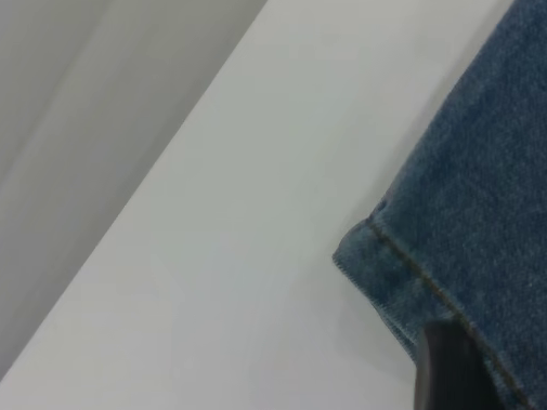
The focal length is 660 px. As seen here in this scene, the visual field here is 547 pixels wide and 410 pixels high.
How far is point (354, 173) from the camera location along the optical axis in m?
0.24

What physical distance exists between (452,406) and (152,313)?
21.6cm

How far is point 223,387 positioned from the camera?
25.9cm

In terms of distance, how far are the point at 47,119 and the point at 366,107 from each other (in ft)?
0.56

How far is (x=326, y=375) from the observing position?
0.765 ft

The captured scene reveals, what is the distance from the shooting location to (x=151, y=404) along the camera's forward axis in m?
0.28

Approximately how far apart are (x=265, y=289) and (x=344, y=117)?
0.241ft

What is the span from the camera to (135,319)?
297mm

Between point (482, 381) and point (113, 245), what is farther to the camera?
point (113, 245)

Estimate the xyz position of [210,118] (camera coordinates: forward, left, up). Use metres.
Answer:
(0.301, 0.028, 0.039)

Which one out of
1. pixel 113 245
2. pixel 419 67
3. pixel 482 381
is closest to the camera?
pixel 482 381

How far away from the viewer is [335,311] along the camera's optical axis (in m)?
0.24

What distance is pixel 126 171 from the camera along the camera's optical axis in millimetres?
364

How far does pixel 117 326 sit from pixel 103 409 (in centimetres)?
3.7

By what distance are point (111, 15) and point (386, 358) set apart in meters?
0.21

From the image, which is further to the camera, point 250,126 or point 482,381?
point 250,126

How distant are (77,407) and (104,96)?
15.1 centimetres

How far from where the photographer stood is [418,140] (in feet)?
0.76

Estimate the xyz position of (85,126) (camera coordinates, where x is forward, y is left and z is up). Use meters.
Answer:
(0.345, 0.096, 0.040)

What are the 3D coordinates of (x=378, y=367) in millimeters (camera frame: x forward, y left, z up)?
(222, -35, -55)

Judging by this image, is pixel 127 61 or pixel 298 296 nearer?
pixel 298 296

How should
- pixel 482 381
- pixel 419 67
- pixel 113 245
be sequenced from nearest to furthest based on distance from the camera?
pixel 482 381
pixel 419 67
pixel 113 245

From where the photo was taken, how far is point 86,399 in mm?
304
